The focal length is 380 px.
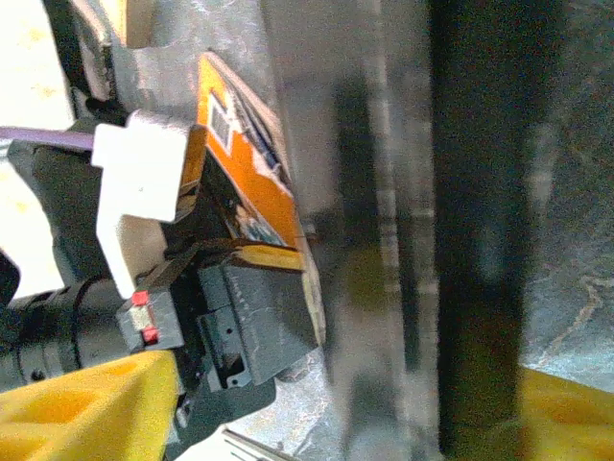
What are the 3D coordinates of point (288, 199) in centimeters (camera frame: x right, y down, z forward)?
(-1.4, -1.7, 22.6)

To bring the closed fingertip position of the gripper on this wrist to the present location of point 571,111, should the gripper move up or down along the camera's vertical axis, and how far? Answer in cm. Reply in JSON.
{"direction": "up", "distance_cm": 6.9}

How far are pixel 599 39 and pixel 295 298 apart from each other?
5.19 inches

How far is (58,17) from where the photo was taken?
0.427 meters

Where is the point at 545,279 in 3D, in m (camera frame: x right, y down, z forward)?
(0.084, 0.018, 0.133)

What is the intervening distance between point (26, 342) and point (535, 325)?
21.3 cm

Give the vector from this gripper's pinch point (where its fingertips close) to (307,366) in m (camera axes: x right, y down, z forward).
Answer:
(-0.003, 0.084, 0.229)

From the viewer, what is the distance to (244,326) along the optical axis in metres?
0.162

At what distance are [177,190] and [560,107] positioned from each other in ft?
0.449

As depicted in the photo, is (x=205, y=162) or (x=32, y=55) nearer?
(x=205, y=162)

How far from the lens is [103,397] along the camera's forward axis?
0.222 ft

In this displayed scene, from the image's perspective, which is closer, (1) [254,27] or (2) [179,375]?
(2) [179,375]

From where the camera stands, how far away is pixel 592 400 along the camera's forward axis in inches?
2.64

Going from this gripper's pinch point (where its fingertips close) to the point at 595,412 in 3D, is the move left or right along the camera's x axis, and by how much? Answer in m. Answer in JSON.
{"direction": "right", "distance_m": 0.049}

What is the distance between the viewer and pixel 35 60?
0.619m

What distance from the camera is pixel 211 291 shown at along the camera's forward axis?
0.163 metres

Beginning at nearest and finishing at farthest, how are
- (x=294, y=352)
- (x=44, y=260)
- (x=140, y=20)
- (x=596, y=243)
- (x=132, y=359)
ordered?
(x=132, y=359), (x=596, y=243), (x=294, y=352), (x=140, y=20), (x=44, y=260)

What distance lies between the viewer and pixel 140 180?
150 millimetres

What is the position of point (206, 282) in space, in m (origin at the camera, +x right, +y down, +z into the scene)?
(-0.045, 0.024, 0.162)

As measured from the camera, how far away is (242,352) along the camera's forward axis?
0.547 feet

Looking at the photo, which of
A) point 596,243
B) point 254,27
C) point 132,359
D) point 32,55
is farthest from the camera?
point 32,55

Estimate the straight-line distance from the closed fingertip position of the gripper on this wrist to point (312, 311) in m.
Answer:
0.071

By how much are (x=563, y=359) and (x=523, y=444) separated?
0.324 feet

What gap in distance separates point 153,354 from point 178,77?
269 mm

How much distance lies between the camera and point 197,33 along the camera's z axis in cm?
25.1

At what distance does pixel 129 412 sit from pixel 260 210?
187 millimetres

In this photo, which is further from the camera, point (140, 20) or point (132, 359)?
point (140, 20)
